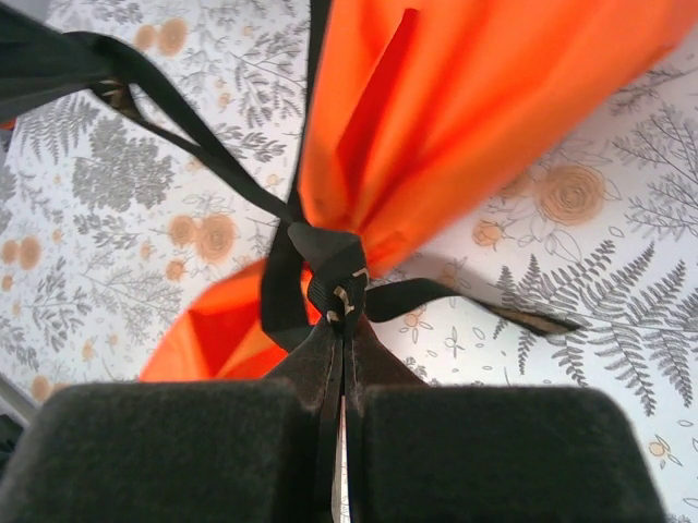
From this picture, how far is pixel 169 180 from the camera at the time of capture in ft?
1.388

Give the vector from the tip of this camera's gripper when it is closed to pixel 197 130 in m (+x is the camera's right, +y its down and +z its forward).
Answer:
(-0.085, -0.093, 0.093)

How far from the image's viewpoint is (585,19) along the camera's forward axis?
0.203m

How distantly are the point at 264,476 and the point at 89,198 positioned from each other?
528mm

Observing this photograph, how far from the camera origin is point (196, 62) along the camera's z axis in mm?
420

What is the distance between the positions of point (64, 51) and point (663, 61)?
0.341 m

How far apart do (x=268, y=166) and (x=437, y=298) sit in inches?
7.34

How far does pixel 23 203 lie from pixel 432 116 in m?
0.534

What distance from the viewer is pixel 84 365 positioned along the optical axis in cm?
45.3

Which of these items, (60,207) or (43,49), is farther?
(60,207)

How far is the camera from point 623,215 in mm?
264

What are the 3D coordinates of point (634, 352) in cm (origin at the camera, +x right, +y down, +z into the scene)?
(17.0, 5.6, 25.6)

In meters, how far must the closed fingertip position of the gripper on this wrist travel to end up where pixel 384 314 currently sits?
0.167

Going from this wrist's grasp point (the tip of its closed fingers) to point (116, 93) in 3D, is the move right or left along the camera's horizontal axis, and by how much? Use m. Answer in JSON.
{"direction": "left", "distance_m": 0.126}

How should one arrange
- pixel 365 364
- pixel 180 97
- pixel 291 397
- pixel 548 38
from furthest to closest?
pixel 180 97 > pixel 548 38 > pixel 365 364 > pixel 291 397

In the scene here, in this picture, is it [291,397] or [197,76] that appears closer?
[291,397]

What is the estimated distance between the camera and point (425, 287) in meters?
0.305

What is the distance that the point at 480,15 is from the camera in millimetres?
220

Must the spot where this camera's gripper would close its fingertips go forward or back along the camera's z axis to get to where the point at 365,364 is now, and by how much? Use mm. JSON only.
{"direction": "back", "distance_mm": 58}

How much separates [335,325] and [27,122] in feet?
1.978

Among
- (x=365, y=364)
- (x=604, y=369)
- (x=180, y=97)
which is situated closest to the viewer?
(x=365, y=364)

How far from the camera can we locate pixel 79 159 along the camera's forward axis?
1.587ft

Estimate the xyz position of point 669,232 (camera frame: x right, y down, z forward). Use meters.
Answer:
(0.190, -0.016, 0.253)

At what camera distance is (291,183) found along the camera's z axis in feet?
1.179

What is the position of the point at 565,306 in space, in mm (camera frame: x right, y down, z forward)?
(137, 30, 273)

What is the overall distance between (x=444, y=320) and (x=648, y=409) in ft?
0.425

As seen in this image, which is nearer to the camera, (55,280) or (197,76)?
(197,76)
